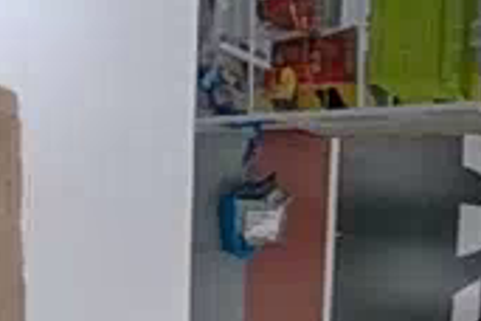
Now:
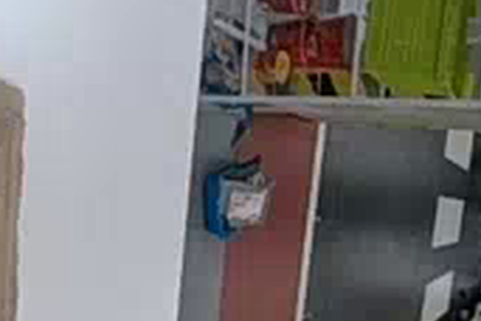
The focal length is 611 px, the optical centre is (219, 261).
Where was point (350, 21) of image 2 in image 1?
[352, 33]
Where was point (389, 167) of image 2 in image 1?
[407, 178]
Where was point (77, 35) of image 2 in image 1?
[69, 54]
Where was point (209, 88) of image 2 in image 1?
[217, 110]
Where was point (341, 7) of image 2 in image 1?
[343, 20]
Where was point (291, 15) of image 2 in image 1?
[293, 32]
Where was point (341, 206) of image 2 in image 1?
[361, 220]
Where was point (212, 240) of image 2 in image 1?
[231, 260]
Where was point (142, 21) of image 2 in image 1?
[133, 38]
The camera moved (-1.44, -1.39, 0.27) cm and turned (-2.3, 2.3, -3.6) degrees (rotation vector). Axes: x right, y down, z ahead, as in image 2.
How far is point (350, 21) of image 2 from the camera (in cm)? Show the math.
In image 1: (352, 33)
Lens distortion: small
With the camera's turn undone = (352, 33) rotated by (2.3, -2.3, 3.6) degrees = (343, 15)
Disparity in x = 343 - 350 = -7 px, too small to triangulate
Depth by eye ~ 145.1 cm
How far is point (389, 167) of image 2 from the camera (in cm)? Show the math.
In image 1: (407, 178)
Lens distortion: small
With the camera's turn undone = (407, 178) rotated by (2.3, -2.3, 3.6) degrees = (387, 165)
Disparity in x = 387 - 389 = -2 px, too small to triangulate
Depth by eye ~ 435.8 cm
